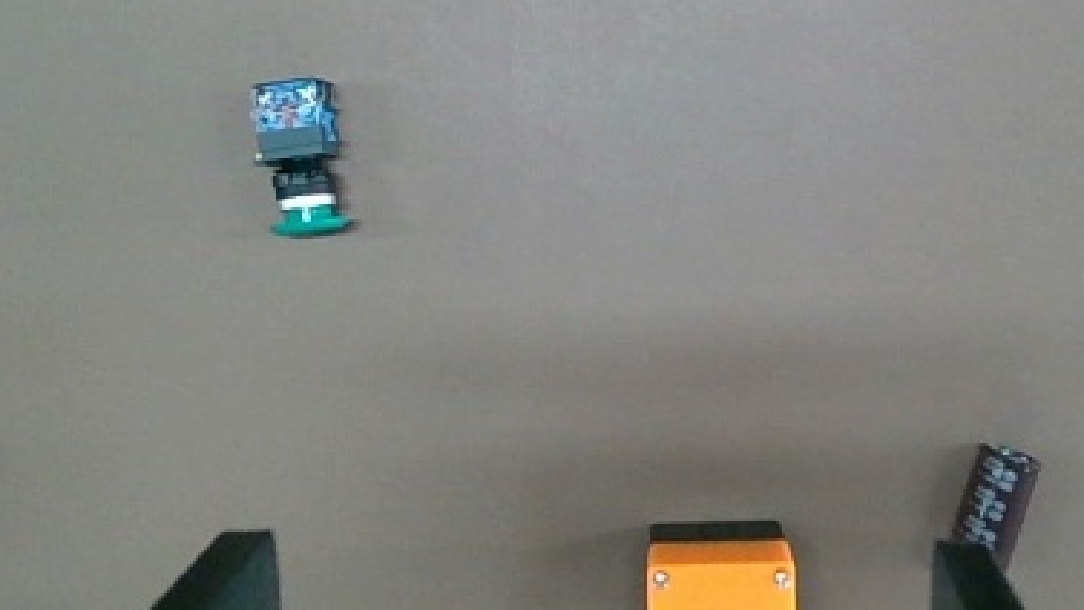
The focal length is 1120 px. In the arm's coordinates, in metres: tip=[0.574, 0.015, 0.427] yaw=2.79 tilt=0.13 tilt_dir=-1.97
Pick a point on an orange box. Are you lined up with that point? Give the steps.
Orange box: at (717, 576)
Where the gripper would land: (657, 283)
Gap right in the picture ≈ 0.028 m
Gap up in the picture ≈ -0.138 m
Picture right, in the arm's axes = (cos(yaw), sin(yaw)) = (cos(2.79), sin(2.79)) = (-0.939, 0.344)
Picture up, in the arm's axes = (-sin(yaw), cos(yaw)) = (-0.344, -0.939)
Move = gap right × picture right + gap up × picture up = 0.028 × (-0.939, 0.344) + (-0.138) × (-0.344, -0.939) = (0.021, 0.139) m
Target = tip + move = (0.574, 0.015) + (0.021, 0.139) = (0.595, 0.154) m
Length of the move = √(0.021² + 0.139²) = 0.141 m
Lined up (within 0.02 m)? 0.141 ≥ 0.02, so no
